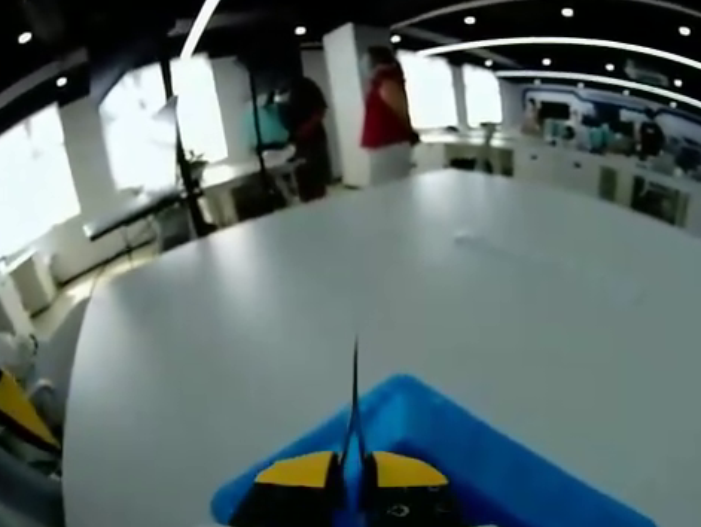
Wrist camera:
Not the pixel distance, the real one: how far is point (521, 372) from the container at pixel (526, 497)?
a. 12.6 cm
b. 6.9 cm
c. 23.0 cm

a.

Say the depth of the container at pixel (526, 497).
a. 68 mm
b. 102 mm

b.

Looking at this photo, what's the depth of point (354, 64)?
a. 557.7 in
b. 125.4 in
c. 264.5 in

b.

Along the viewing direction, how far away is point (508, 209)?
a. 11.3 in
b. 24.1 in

b.

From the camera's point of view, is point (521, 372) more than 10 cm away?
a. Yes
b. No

a.

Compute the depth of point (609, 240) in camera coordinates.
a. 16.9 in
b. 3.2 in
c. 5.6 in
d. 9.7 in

a.

